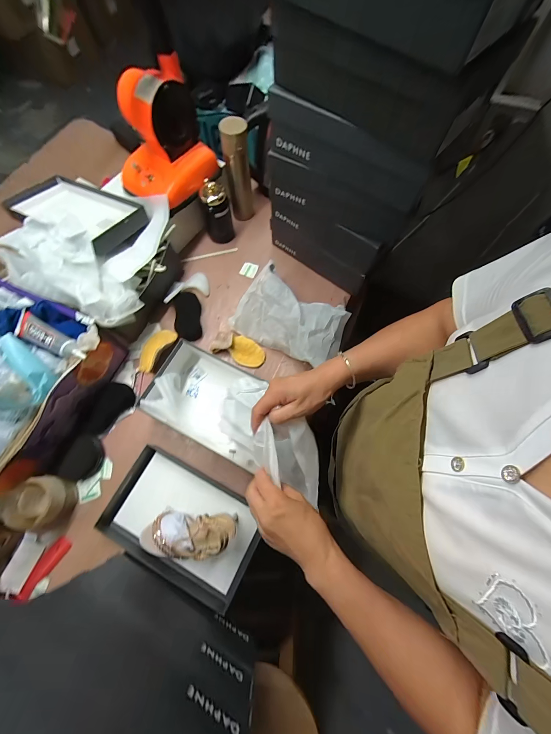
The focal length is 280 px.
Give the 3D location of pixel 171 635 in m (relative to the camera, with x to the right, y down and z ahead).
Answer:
(-0.152, 0.392, 0.403)

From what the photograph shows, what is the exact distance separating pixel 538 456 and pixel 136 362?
73.0cm

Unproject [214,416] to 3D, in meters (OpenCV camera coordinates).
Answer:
(-0.146, 0.118, 0.661)

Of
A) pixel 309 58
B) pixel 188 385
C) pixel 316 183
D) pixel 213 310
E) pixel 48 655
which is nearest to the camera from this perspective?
pixel 48 655

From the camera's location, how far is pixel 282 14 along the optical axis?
351 mm

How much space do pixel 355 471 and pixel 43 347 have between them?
622 mm

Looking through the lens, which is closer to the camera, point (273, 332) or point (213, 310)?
point (273, 332)

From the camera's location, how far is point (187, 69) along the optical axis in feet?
2.584

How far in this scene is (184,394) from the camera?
65.7cm

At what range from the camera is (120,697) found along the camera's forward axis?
0.280 meters

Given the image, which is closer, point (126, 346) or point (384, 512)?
point (384, 512)

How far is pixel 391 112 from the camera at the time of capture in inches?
14.30

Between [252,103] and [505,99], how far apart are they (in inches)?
21.90

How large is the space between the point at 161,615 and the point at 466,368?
1.804ft

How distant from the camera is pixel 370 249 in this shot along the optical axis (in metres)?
0.588

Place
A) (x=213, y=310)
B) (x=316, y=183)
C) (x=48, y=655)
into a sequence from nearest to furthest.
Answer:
(x=48, y=655) < (x=316, y=183) < (x=213, y=310)

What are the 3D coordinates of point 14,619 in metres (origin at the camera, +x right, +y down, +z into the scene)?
(-0.280, 0.270, 0.295)

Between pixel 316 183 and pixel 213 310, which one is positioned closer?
pixel 316 183

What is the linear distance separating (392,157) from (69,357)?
2.205 feet

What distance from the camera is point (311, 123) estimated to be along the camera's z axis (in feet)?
1.478

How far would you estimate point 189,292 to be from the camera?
0.722m

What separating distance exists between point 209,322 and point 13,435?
0.451 meters

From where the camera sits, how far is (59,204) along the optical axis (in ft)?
2.259
